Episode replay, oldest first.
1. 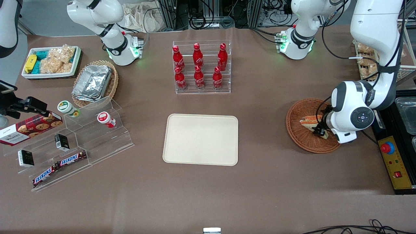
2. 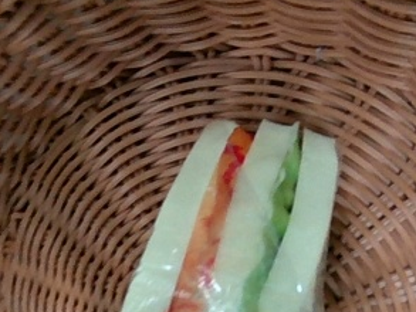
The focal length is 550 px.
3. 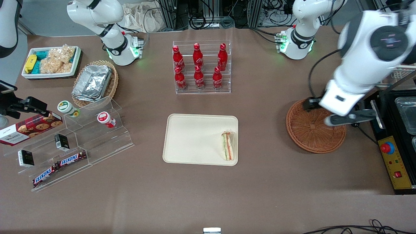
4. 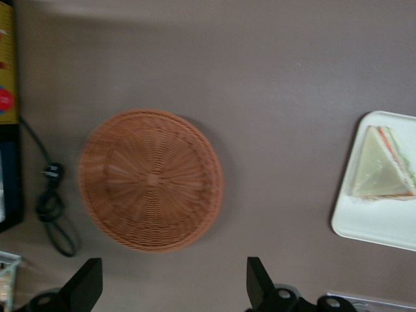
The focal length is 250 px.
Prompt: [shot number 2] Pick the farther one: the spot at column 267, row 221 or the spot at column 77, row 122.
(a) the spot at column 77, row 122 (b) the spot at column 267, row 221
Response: a

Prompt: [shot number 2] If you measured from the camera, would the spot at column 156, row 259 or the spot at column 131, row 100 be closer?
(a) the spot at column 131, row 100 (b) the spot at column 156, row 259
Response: b

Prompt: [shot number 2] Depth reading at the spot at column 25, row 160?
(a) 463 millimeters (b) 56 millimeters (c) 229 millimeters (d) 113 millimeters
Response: c

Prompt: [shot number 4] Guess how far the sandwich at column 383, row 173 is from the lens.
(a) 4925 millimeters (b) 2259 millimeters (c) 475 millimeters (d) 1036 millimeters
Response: c

